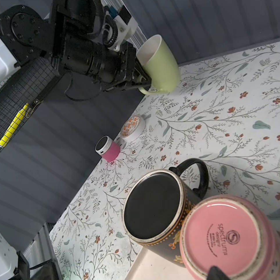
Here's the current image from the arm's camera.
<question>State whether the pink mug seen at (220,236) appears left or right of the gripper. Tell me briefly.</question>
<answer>The pink mug seen at (220,236)? right.</answer>
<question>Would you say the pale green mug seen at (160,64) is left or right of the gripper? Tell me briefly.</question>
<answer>Hmm, right.</answer>
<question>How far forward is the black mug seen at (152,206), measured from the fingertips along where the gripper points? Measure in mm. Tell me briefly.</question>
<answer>Approx. 149 millimeters.</answer>
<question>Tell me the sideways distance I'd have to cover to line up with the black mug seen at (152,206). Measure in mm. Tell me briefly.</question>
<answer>Probably 33 millimeters to the right.</answer>
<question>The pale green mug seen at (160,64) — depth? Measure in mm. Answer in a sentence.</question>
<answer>It's roughly 423 millimeters from the lens.</answer>
